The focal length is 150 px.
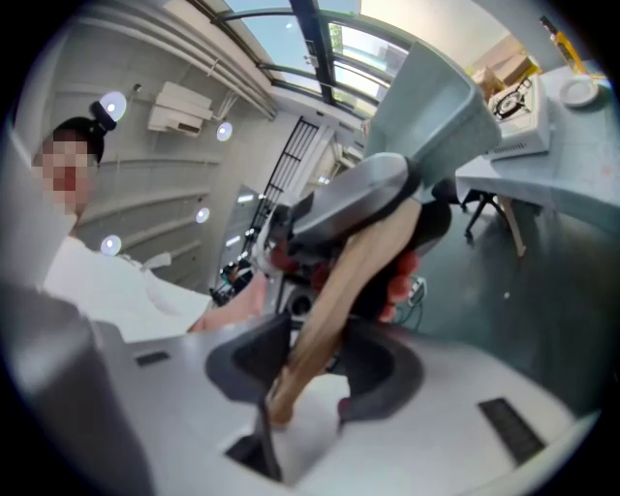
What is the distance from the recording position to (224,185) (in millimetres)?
5577

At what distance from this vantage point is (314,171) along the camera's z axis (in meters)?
4.981

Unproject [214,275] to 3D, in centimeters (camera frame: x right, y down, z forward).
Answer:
(-542.1, 169.7, 710.4)

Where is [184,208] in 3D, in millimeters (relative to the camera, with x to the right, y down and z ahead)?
(-5306, -1497, 4818)

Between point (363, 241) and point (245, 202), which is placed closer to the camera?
point (363, 241)

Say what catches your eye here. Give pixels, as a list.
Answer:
- pan [431,108]
- stove [513,98]

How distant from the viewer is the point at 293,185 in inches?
200.07

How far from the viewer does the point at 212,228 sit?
6.353m

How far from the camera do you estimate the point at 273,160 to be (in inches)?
197.63

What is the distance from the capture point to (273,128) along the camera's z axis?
4591 millimetres

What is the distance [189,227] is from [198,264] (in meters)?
2.546

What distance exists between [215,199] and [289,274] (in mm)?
7550

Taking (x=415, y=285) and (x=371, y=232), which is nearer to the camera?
(x=371, y=232)

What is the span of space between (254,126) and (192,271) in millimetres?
7777

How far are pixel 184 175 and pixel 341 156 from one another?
6.104m

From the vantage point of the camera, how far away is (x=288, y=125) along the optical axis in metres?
4.499

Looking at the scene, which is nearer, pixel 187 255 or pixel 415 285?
pixel 415 285

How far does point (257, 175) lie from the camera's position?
5297 millimetres
